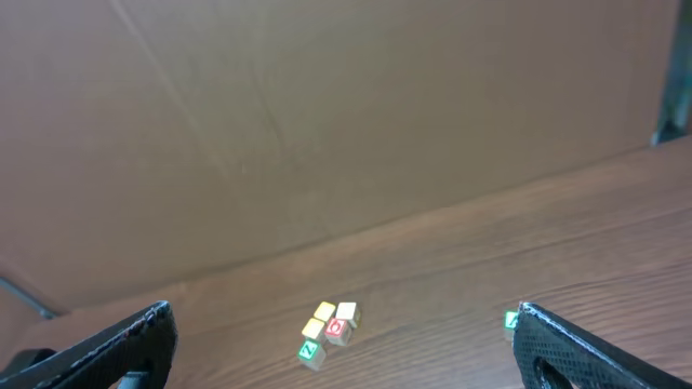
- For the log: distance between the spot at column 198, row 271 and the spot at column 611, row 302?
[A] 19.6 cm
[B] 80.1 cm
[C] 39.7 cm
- [B]
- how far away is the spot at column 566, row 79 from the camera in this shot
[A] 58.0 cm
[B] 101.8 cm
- [A]
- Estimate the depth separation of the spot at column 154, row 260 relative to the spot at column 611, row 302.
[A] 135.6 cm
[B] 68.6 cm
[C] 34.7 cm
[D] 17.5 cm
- [C]
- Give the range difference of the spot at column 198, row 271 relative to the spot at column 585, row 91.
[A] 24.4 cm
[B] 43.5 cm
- [A]
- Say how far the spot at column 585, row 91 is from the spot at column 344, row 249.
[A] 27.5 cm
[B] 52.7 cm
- [B]
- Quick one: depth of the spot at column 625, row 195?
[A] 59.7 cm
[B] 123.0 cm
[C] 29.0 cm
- [A]
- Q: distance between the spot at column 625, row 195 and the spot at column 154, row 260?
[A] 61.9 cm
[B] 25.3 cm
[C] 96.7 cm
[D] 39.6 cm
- [C]
